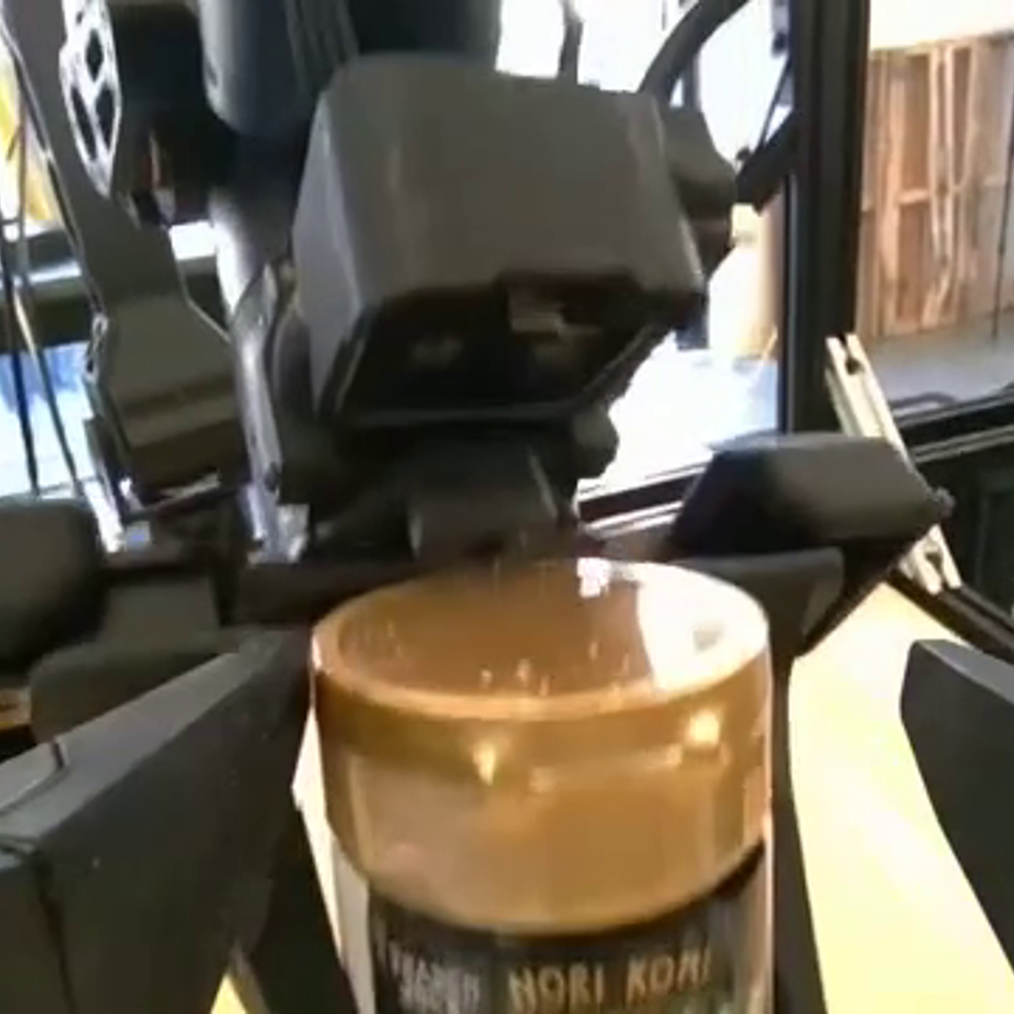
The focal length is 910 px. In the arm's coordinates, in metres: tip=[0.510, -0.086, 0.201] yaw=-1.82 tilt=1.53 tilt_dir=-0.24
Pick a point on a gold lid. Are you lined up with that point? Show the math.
Gold lid: pixel (545, 691)
Going straight down, the gripper lands at: (602, 674)
Error right in the picture ≈ -0.006 m
Error up in the picture ≈ -0.016 m
Picture right, in the arm's axes = (cos(yaw), sin(yaw)) = (cos(-1.82), sin(-1.82)) = (-0.247, -0.969)
Picture up, in the arm's axes = (-sin(yaw), cos(yaw)) = (0.969, -0.247)
Move = error right × picture right + error up × picture up = -0.006 × (-0.247, -0.969) + (-0.016) × (0.969, -0.247) = (-0.014, 0.010) m
Goal = tip + move = (0.510, -0.086) + (-0.014, 0.010) = (0.496, -0.076) m
Length of the move = √((-0.014)² + 0.010²) = 0.017 m
Lined up (within 0.02 m)? 0.017 < 0.02, so yes
